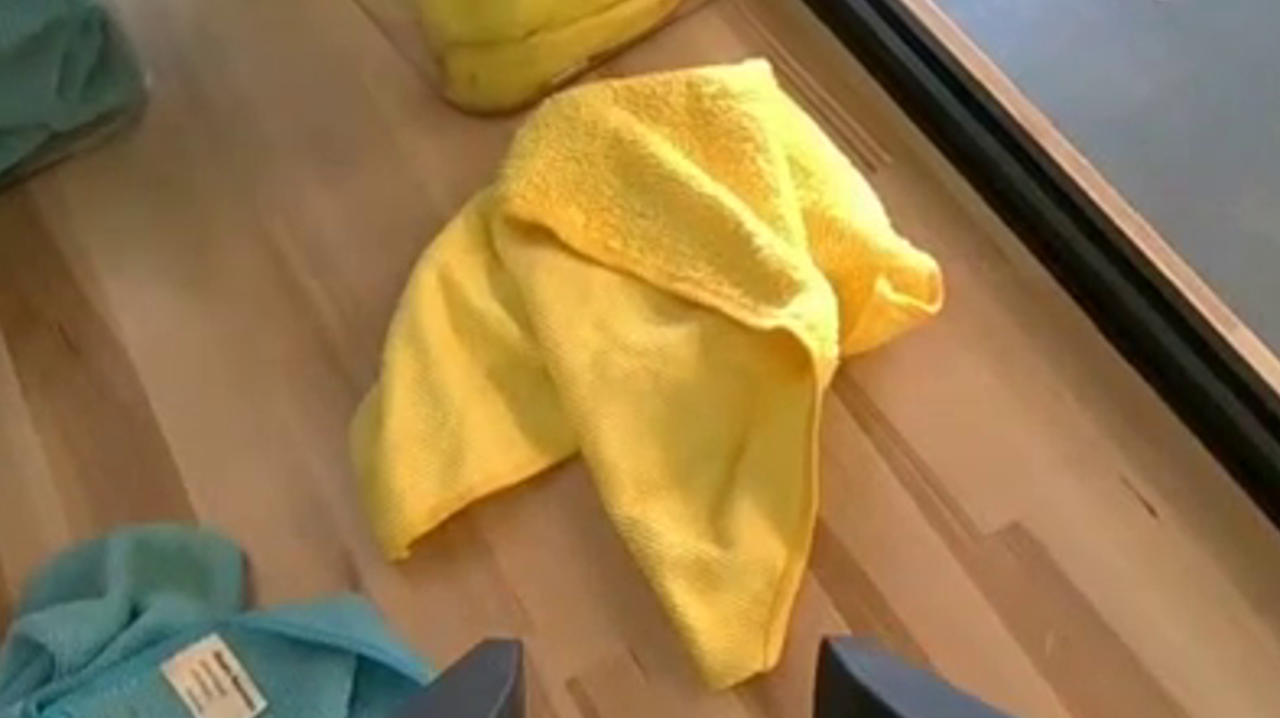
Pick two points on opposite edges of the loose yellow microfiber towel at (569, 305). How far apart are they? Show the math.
Real span ~ 15.6 cm
Edges: (432, 243), (819, 419)
Apparent span = sqrt((819 - 432)**2 + (419 - 243)**2) = 425 px
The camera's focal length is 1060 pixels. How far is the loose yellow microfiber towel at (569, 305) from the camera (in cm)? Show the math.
Distance from the camera = focal length * real span / apparent span = 1060 * 15.6 / 425 = 38.9 cm
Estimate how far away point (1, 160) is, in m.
0.435
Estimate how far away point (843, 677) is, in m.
0.097
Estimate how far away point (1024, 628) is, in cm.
34.1
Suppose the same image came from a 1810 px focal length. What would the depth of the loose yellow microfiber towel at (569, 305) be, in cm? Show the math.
Distance from the camera = focal length * real span / apparent span = 1810 * 15.6 / 425 = 66.4 cm
